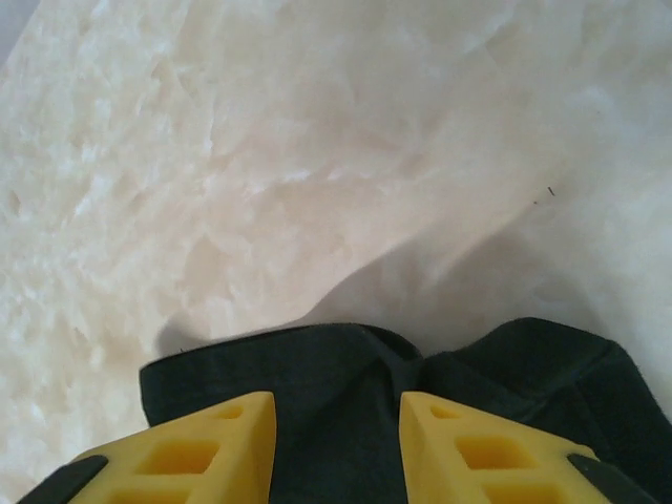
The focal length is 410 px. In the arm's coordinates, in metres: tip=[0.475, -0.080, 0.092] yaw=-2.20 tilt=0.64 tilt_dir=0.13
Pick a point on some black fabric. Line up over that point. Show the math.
Black fabric: at (557, 378)
Spot straight below the gripper: (428, 344)
Offset right in the image: about 0.046 m
Offset up in the image: about -0.005 m
Image right, in the arm's axes = (cos(yaw), sin(yaw)) = (cos(-2.20), sin(-2.20)) = (-0.589, -0.808)
Image up, in the arm's axes = (-sin(yaw), cos(yaw)) = (0.808, -0.589)
Move = offset right * image right + offset up * image up = 0.046 * (-0.589, -0.808) + (-0.005) * (0.808, -0.589) = (-0.031, -0.034) m
New position = tip + move = (0.475, -0.080) + (-0.031, -0.034) = (0.444, -0.114) m
Length of the move = sqrt((-0.031)^2 + (-0.034)^2) = 0.046 m
Lined up to begin with (within 0.02 m)? 0.046 >= 0.02, so no
